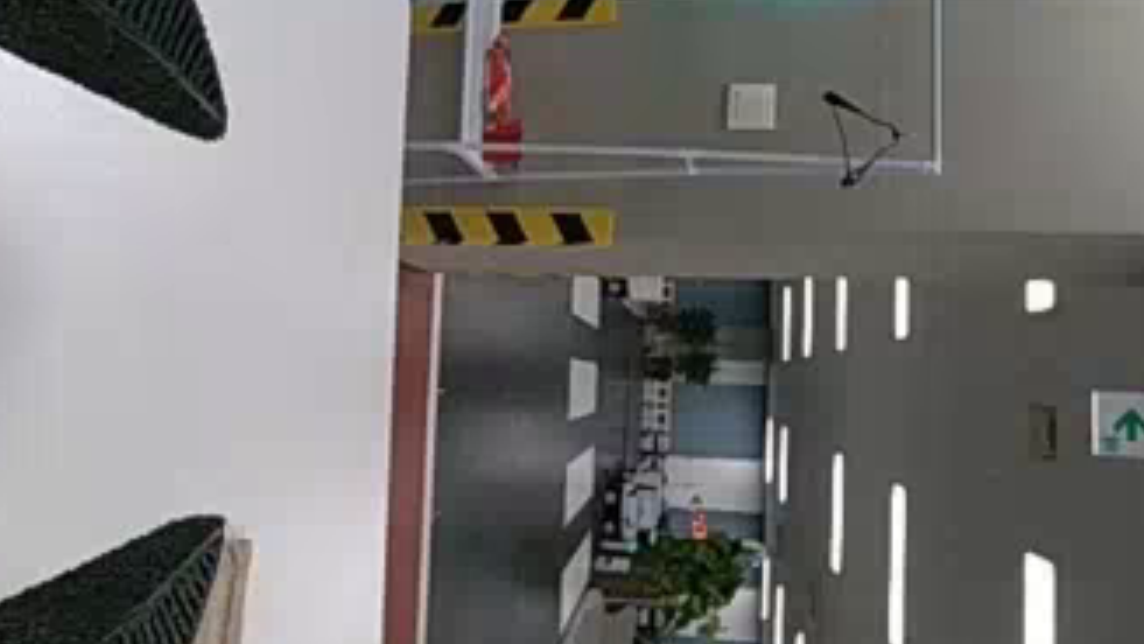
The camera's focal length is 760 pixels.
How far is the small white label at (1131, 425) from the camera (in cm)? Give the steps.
True size ≈ 21.8 cm
Opposite edges: (1131, 393), (1131, 456)
Size in pixels = 456 - 393 = 63 px
Distance = focal length · true size / size in pixels = 760 · 21.8 / 63 = 263.0 cm
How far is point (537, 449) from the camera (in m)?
5.289
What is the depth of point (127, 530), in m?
0.297
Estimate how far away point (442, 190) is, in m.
2.216
